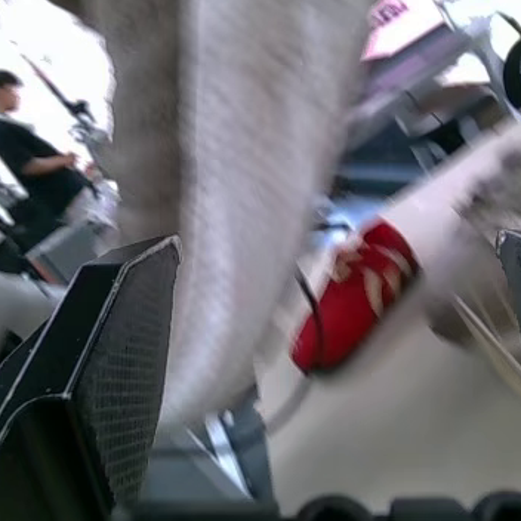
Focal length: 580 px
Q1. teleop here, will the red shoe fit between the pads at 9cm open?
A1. yes

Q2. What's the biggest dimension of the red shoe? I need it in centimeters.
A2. around 16.0cm

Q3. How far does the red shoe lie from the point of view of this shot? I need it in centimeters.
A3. around 53.1cm

